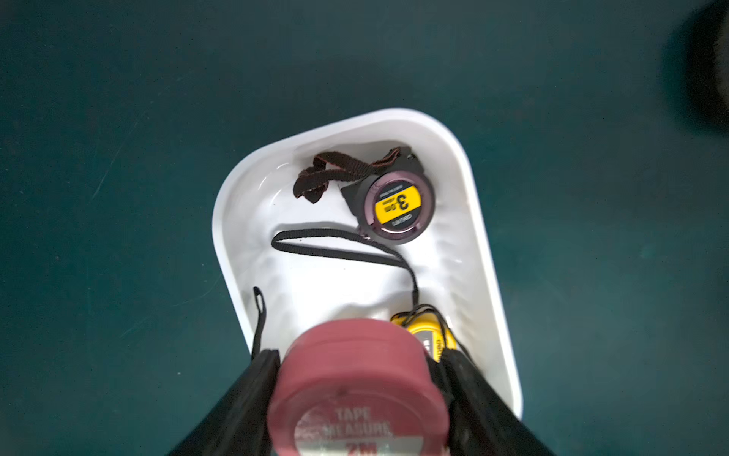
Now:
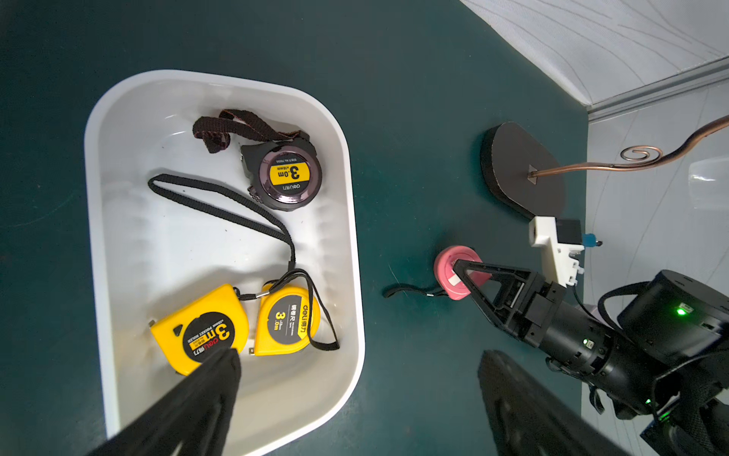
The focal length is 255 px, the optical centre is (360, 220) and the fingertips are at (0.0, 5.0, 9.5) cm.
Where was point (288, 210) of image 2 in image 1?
[402, 243]
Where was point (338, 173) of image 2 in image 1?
[455, 181]
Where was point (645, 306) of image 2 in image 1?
out of view
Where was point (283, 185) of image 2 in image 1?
[392, 221]
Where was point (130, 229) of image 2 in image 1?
[270, 290]
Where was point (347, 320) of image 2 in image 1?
[491, 349]
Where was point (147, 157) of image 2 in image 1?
[265, 219]
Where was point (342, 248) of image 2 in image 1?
[470, 261]
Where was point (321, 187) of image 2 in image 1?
[435, 209]
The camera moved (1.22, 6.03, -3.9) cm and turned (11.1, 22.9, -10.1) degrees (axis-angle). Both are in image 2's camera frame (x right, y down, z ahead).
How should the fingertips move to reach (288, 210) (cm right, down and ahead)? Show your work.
In image 1: (402, 243)
Lens distortion: small
With the camera's turn undone = (402, 243) rotated by (-11.1, -22.9, 10.1) degrees = (289, 294)
Parallax in y = 294 - 210 = 84 px
Pixels from centre = 294 - 220 = 74 px
Depth = (focal length * move down - pixels from centre * move ahead) / parallax = (255 * 6.03 - 74 * (-3.9)) / 84 = (1537.65 - (-288.6)) / 84 = 1826.25 / 84 = 21.7 cm
Right of the camera = (x - centre x) * depth / focal length = (288 - 360) * 21.7 / 255 = -6.1 cm
Down from the camera = (y - centre y) * depth / focal length = (210 - 220) * 21.7 / 255 = -0.9 cm
From the fingertips = (right, down, depth) - fingertips = (-6.1, -0.9, 21.7) - (0.0, 5.0, 9.5) = (-6.1, -5.9, 12.2) cm
Would the fingertips close on that exact spot? no
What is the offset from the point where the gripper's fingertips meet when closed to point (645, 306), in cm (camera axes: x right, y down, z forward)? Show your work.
In image 1: out of view, so can't triangulate
Depth by eye ~ 21.3 cm
Right of the camera ~ 23.8 cm
Down from the camera ~ 6.8 cm
From the fingertips = (right, down, depth) - fingertips = (23.8, 6.8, 21.3) - (0.0, 5.0, 9.5) = (23.8, 1.8, 11.8) cm
Would the fingertips close on that exact spot? no
